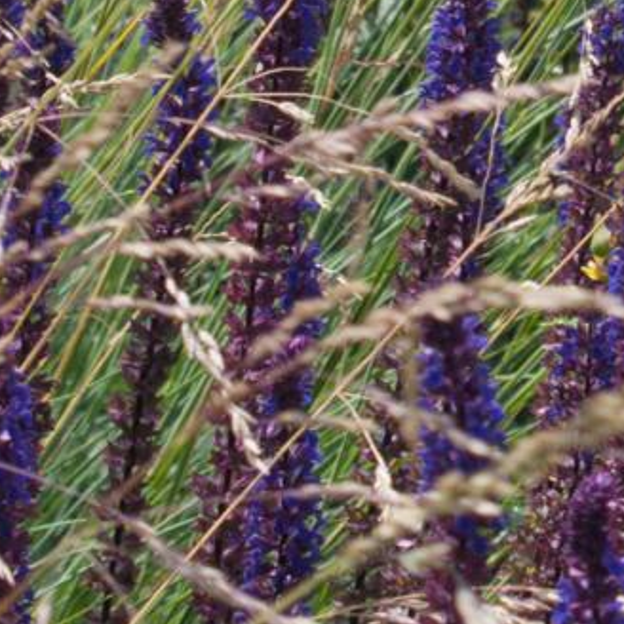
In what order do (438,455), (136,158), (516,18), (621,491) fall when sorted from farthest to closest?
(516,18)
(136,158)
(621,491)
(438,455)

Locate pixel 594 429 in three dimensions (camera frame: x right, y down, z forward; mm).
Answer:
(216, 90, 1557)

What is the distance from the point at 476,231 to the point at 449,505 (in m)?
1.18

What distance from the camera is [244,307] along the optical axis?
2.70m

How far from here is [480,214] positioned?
271 cm

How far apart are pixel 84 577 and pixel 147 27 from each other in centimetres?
89

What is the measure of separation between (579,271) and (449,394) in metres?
1.32

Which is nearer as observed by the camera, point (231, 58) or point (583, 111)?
point (583, 111)

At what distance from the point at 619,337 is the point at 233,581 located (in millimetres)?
589

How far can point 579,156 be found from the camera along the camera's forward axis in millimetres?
2774

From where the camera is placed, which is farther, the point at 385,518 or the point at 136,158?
the point at 136,158

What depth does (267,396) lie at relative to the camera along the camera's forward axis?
2606 mm

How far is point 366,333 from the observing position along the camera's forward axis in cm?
182

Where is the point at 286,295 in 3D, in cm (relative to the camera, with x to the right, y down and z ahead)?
(-3, -2, 268)

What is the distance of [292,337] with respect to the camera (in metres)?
2.69

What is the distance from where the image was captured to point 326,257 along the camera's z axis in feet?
13.7

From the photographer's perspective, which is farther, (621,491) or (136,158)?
(136,158)

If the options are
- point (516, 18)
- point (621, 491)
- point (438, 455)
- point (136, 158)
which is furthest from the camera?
point (516, 18)

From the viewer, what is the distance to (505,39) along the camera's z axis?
4.98 m

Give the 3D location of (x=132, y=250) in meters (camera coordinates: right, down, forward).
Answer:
(-0.17, -0.06, 1.92)

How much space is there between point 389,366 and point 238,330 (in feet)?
1.46

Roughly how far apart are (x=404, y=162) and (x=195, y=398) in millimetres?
683

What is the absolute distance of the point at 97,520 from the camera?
104 inches
